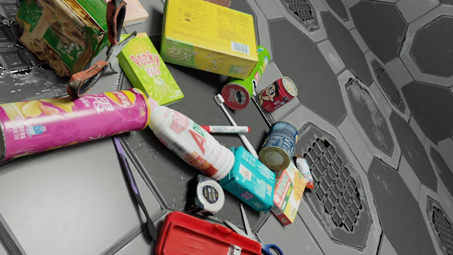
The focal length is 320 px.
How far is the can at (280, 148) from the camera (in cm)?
79.0
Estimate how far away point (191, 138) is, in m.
0.560
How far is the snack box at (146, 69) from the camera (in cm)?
63.2
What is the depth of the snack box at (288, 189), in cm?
77.1
